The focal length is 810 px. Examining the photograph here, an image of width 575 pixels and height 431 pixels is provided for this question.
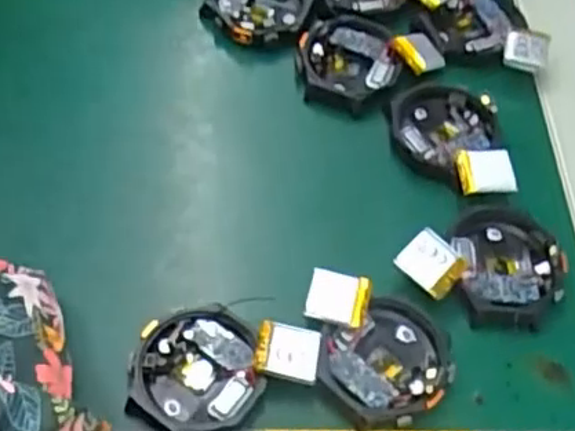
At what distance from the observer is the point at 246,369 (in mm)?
301

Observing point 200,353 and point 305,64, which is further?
point 305,64

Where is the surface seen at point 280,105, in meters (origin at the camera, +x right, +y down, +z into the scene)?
(-0.004, -0.053, 0.392)

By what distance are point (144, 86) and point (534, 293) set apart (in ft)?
0.676

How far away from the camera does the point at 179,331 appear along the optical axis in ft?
1.007

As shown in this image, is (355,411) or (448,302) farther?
(448,302)

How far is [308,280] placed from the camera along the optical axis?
322 mm

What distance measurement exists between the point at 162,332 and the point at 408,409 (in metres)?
0.097

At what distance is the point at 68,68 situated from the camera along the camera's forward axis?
1.332 ft

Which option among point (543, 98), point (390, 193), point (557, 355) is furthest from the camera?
point (543, 98)

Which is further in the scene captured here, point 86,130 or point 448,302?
point 86,130

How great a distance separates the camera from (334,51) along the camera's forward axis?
40.6cm

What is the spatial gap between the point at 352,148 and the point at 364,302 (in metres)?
0.089

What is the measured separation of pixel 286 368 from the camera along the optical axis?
0.298 metres

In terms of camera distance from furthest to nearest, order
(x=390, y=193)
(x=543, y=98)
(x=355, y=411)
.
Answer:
(x=543, y=98) > (x=390, y=193) > (x=355, y=411)

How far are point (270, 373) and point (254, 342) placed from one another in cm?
1.6

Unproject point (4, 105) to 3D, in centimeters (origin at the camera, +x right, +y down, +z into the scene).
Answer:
(-13.8, -5.3, 38.9)

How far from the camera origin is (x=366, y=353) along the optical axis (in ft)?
1.034

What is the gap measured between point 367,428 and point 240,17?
0.711 ft

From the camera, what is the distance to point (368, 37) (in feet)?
1.348

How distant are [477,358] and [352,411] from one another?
0.194 feet

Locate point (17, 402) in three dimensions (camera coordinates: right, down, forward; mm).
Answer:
(-75, 52, 220)

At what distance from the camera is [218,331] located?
30.9 cm
